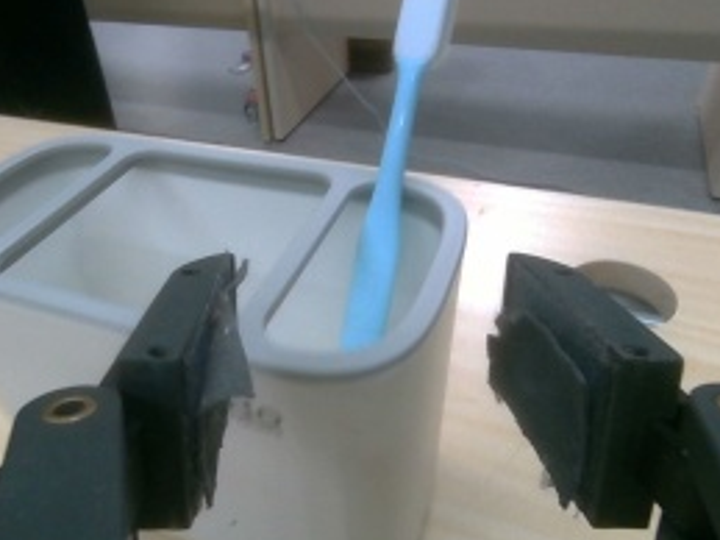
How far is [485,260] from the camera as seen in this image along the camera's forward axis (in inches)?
12.72

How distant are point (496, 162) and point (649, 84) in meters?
0.751

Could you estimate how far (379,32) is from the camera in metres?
1.538

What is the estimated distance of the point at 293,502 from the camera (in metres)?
0.155

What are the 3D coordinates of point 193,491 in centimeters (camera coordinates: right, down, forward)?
(-2.1, 2.7, 7.4)

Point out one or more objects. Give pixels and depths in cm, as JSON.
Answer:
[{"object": "blue toothbrush", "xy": [396, 162], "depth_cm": 16.8}, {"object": "holder", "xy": [346, 460], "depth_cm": 13.6}]

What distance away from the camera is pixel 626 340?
0.075m

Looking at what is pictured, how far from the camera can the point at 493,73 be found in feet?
7.233

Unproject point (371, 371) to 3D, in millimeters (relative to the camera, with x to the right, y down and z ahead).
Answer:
(2, 20, 118)

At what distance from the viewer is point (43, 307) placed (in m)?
0.135

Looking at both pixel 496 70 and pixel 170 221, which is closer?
pixel 170 221

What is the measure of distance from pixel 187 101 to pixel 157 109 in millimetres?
114

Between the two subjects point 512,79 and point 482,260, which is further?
point 512,79

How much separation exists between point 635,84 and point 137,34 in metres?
2.127

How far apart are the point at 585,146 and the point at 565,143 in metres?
0.053

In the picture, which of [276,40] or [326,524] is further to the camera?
[276,40]

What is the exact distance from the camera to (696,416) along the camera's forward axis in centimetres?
6.8

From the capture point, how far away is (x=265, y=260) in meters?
0.202
